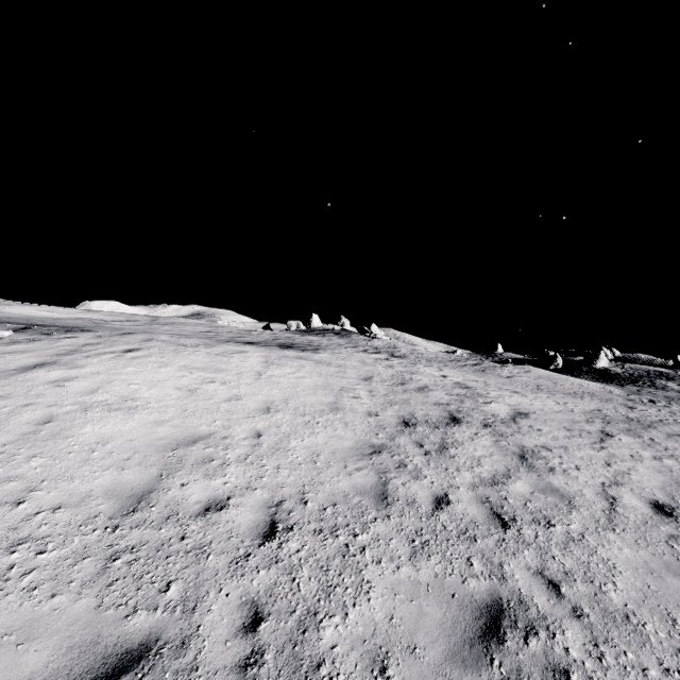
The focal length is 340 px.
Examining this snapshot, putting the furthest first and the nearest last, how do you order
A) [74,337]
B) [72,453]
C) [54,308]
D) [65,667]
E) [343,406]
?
[54,308]
[74,337]
[343,406]
[72,453]
[65,667]

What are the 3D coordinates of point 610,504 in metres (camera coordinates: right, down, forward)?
(5.77, 3.50, 7.25)

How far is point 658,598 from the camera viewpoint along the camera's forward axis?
4.84m

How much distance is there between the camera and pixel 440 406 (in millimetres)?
12680

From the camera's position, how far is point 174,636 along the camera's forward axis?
3510 mm

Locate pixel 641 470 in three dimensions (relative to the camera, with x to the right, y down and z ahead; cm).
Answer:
(822, 355, 927)

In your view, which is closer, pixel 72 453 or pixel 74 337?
pixel 72 453

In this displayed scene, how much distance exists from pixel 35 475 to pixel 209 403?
12.6 feet

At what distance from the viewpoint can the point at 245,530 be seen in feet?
16.6

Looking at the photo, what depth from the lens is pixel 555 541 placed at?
579 cm

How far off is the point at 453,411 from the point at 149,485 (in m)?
9.86

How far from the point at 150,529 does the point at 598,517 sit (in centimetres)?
802

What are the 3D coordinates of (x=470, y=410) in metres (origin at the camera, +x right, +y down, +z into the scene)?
(4.96, 2.69, 12.96)

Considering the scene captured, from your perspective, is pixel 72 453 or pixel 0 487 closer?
pixel 0 487

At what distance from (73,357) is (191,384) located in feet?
11.4

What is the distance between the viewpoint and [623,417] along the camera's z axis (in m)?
15.8

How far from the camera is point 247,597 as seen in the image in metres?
4.04

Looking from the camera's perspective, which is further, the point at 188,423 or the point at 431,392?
the point at 431,392

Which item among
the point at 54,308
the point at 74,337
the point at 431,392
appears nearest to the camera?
the point at 74,337

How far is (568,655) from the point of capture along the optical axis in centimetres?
385

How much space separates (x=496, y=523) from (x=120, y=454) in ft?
22.7

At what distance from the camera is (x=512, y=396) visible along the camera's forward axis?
17.7m

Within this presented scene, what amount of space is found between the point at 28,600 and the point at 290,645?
287 cm
